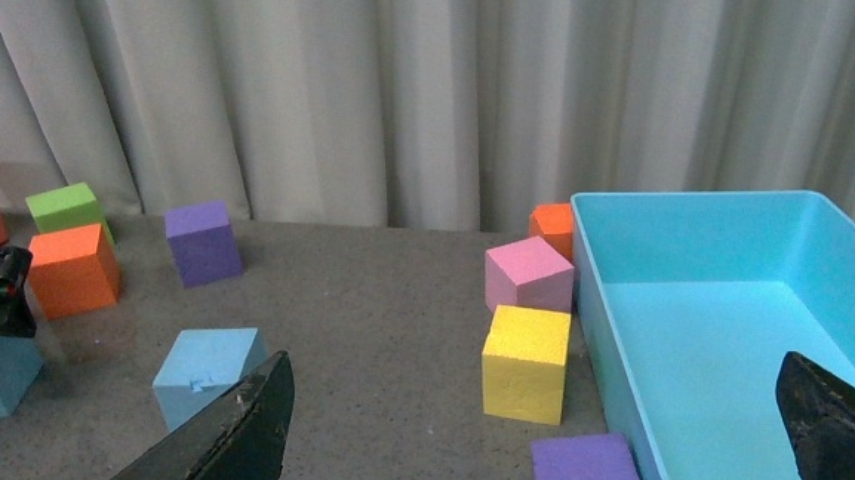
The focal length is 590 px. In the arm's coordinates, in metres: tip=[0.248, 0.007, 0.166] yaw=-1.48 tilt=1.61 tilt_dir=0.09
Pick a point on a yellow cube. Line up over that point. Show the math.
Yellow cube: pixel (525, 347)
Going straight down, the gripper lands: below the picture
Gap right in the picture ≈ 0.023 m
Gap up in the picture ≈ 0.259 m
Picture right, in the arm's axes = (cos(yaw), sin(yaw)) = (cos(-1.48), sin(-1.48)) = (0.091, -0.996)
Picture up, in the arm's axes = (-sin(yaw), cos(yaw)) = (0.996, 0.091)
Move = gap right × picture right + gap up × picture up = 0.023 × (0.091, -0.996) + 0.259 × (0.996, 0.091) = (0.260, 0.001) m
New position = tip + move = (0.248, 0.007) + (0.260, 0.001) = (0.508, 0.008) m
Distance to move = √(0.260² + 0.001²) = 0.260 m
Already lined up (within 0.02 m)? 0.260 ≥ 0.02, so no
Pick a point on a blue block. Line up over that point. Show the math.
Blue block: pixel (209, 360)
Going straight down, the gripper lands: below the picture
Gap right in the picture ≈ -0.202 m
Gap up in the picture ≈ 0.249 m
Picture right, in the arm's axes = (cos(yaw), sin(yaw)) = (cos(-1.48), sin(-1.48)) = (0.091, -0.996)
Picture up, in the arm's axes = (-sin(yaw), cos(yaw)) = (0.996, 0.091)
Move = gap right × picture right + gap up × picture up = -0.202 × (0.091, -0.996) + 0.249 × (0.996, 0.091) = (0.230, 0.224) m
New position = tip + move = (0.248, 0.007) + (0.230, 0.224) = (0.478, 0.231) m
Distance to move = √(0.230² + 0.224²) = 0.321 m
Already lined up (within 0.02 m)? 0.321 ≥ 0.02, so no
